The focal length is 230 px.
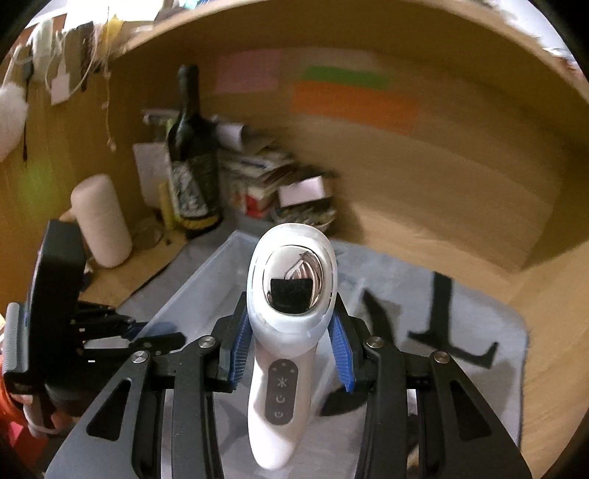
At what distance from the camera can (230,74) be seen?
35.0 cm

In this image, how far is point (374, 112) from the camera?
293mm

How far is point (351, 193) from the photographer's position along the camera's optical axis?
0.390 m

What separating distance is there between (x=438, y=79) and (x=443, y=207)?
8.39 inches

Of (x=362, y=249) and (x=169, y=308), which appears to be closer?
(x=169, y=308)

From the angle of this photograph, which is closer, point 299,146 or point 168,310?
point 168,310

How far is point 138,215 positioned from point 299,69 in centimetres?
42.6

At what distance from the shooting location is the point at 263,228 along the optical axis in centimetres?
35.7

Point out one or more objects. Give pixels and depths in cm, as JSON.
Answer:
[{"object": "bin", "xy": [206, 287], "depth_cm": 23.8}]

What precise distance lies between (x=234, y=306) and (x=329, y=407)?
0.166 m

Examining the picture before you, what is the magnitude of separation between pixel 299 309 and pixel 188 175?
25.7 centimetres

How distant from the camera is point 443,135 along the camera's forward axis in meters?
0.256

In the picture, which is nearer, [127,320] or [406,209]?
[127,320]

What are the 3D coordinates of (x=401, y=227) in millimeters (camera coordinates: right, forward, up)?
(205, 375, 31)

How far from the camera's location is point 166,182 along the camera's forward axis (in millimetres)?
352

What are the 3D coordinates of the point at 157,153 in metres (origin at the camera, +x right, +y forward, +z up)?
(-0.236, 0.336, 0.164)

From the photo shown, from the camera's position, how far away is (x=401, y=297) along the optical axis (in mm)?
295

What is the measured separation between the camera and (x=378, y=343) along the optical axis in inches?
2.94
